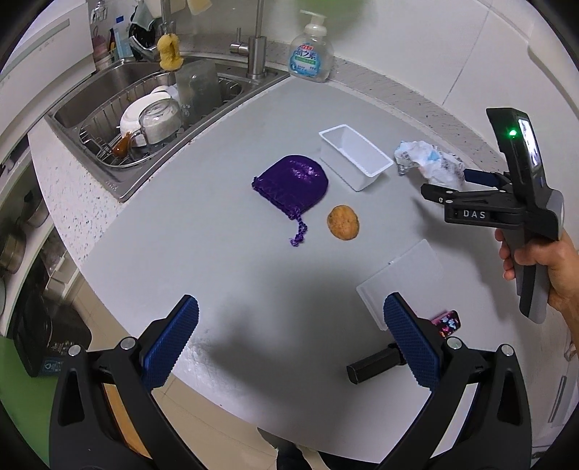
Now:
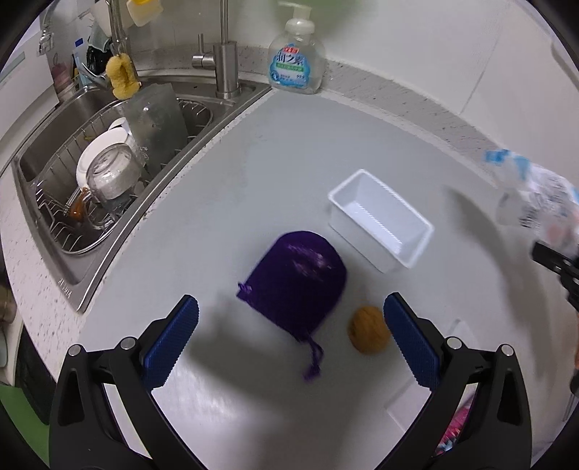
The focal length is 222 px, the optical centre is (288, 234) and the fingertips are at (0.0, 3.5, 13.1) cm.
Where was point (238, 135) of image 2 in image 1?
[262, 103]
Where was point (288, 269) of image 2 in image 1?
[288, 172]
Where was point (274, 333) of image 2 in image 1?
[273, 213]
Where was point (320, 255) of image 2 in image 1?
[311, 168]
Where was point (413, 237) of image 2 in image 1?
[379, 166]
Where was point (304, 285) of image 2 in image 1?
[298, 183]
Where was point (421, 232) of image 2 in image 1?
[384, 163]
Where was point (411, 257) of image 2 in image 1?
[375, 172]
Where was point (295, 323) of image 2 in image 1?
[289, 206]
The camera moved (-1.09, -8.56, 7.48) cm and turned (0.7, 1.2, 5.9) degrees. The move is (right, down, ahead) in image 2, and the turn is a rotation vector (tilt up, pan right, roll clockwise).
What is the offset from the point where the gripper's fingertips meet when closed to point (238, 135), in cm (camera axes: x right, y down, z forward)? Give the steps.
In image 1: (262, 103)
Lens distortion: too large to triangulate
Depth by eye ~ 23.8 cm
Right of the camera ~ -5.9 cm
Down from the camera ~ -11.7 cm
Offset = (right, down, depth) - fingertips = (-5.9, -11.7, 23.8) - (0.0, 3.5, 13.1) = (-5.9, -15.2, 10.7) cm
Between the fingers? no
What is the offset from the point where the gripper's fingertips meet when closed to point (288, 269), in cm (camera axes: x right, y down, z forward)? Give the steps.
In image 1: (288, 172)
Lens distortion: small
Corrected for the turn = (288, 172) rotated by (-0.7, -1.2, -5.9) degrees = (277, 175)
Disparity in y = 175 - 269 = -94 px
Pixels from centre = 175 - 234 = -59 px
Depth = (focal length * move down - pixels from centre * move ahead) / disparity = (222 * (-8.56) - (-59) * 7.48) / (-94) = (-1900.32 - (-441.32)) / (-94) = -1459 / (-94) = 15.5 cm
Right of the camera = (x - centre x) * depth / focal length = (288 - 288) * 15.5 / 222 = 0.0 cm
Down from the camera = (y - centre y) * depth / focal length = (269 - 234) * 15.5 / 222 = 2.4 cm
Offset = (right, down, depth) - fingertips = (0.0, 2.4, 15.5) - (0.0, 3.5, 13.1) = (0.0, -1.1, 2.4) cm
Between the fingers? no
